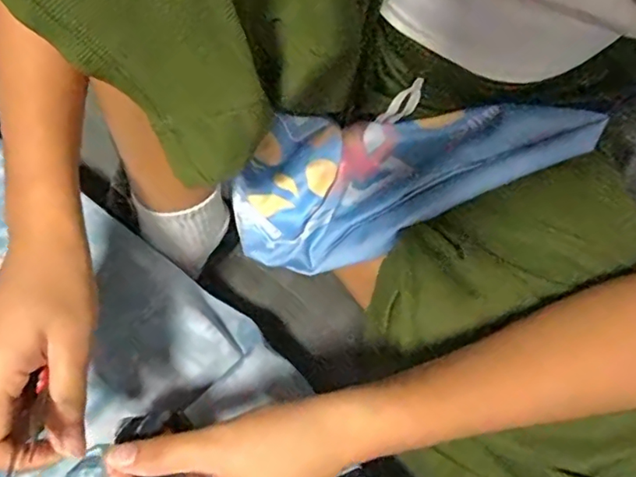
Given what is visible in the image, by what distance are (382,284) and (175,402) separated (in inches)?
6.79

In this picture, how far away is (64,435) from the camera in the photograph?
243 millimetres

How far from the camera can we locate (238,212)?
1.565ft

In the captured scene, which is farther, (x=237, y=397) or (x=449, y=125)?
(x=449, y=125)

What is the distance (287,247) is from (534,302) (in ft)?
0.656

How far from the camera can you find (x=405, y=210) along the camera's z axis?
1.315ft

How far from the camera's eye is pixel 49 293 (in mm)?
263

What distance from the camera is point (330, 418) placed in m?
0.264

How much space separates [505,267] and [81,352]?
27.2 cm

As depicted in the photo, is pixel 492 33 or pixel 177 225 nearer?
pixel 492 33

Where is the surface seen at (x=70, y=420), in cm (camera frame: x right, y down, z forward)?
(-12.0, 8.8, 24.9)

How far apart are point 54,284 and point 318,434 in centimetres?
15.4

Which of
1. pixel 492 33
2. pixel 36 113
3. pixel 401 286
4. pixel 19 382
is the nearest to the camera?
pixel 19 382

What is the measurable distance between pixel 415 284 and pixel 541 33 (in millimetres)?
182

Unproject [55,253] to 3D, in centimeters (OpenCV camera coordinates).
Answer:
(-14.0, 0.8, 27.2)

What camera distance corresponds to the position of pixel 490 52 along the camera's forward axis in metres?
0.367

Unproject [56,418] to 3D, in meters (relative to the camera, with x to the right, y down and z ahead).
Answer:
(-0.125, 0.086, 0.245)

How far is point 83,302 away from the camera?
27.0 centimetres

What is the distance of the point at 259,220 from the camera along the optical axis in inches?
18.41

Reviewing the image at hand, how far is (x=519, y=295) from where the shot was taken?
1.175 feet

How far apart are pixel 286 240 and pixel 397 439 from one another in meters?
0.232

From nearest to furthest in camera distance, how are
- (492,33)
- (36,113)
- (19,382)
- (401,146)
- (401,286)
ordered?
1. (19,382)
2. (36,113)
3. (492,33)
4. (401,286)
5. (401,146)
